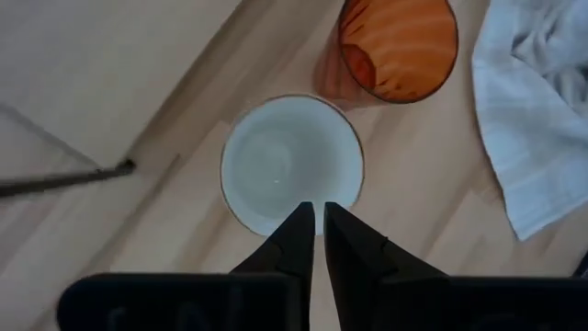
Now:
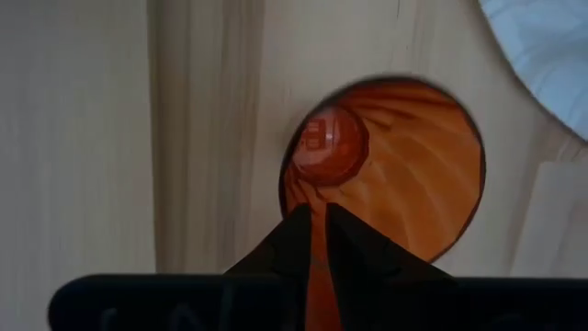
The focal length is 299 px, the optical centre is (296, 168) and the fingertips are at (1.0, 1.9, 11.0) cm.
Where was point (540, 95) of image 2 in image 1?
[485, 138]
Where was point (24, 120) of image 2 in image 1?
out of view
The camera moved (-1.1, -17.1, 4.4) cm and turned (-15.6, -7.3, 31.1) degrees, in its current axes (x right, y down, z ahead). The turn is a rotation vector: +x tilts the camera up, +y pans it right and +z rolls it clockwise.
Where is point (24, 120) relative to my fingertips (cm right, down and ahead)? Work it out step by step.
Match in image 1: out of view, so can't triangulate
Estimated depth ≈ 15.3 cm
Right of the camera ≈ -14.1 cm
Down from the camera ≈ -2.5 cm
Offset = (right, down, depth) − fingertips = (-14.1, -2.5, 15.3) − (1.0, 1.9, 11.0) = (-15.1, -4.4, 4.3) cm
Between the fingers? no
